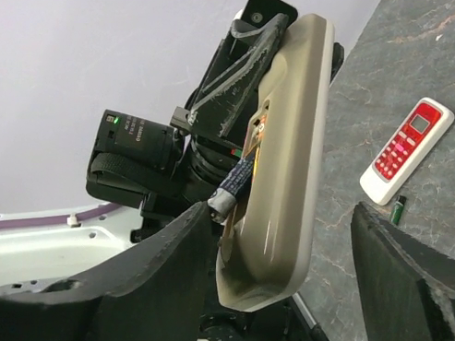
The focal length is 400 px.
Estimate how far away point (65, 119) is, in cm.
62.5
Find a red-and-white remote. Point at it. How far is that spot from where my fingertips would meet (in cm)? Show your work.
Where the fingertips would meet: at (281, 209), depth ≈ 15.0 cm
Red-and-white remote: at (407, 150), depth ≈ 45.1 cm
Ahead = object depth − fingertip depth = 45.1 − 15.0 = 30.1 cm
Right of the fingertips ≈ 13.9 cm
Down from the fingertips ≈ -3.2 cm
Total distance = √(ahead² + right² + down²) = √(30.1² + 13.9² + (-3.2)²) = 33.3 cm
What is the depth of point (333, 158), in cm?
59.2
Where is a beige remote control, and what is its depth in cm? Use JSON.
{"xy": [285, 146], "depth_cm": 14.1}
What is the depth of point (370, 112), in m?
0.565
